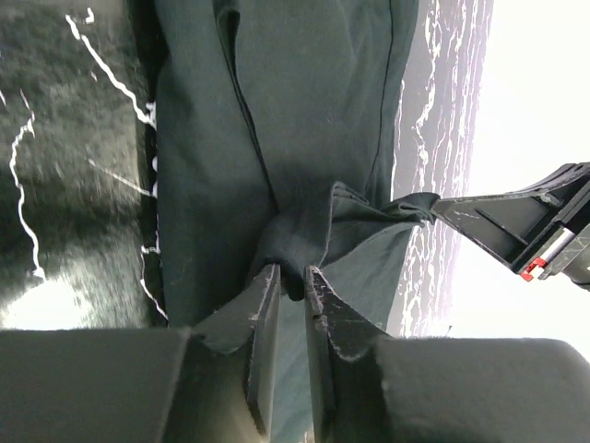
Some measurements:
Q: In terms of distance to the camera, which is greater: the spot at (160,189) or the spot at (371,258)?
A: the spot at (371,258)
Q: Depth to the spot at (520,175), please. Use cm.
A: The camera is 66.4 centimeters from the spot at (520,175).
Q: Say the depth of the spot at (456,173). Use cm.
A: Depth: 58.0 centimeters.
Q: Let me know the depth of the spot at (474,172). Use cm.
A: The camera is 67.8 centimeters from the spot at (474,172).
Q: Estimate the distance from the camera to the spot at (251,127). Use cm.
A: 19.2 centimeters, roughly.
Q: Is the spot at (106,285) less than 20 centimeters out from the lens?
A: Yes.
